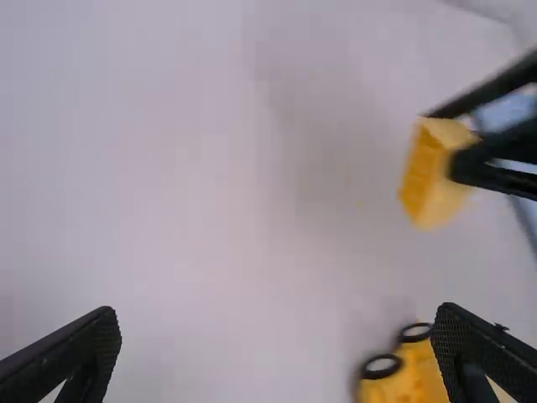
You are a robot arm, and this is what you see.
> Operator question: how far should I jog the arm left/right and up/down to center on the dark wheel located at (383, 365)?
A) left by 2.8 in, up by 4.7 in B) right by 2.8 in, up by 4.7 in C) left by 2.8 in, down by 4.7 in D) right by 2.8 in, down by 4.7 in
D) right by 2.8 in, down by 4.7 in
> how far ahead of the gripper tips is the dark wheel located at (383, 365) along its axis
A) 5.2 in B) 1.8 in C) 3.0 in D) 8.9 in
C) 3.0 in
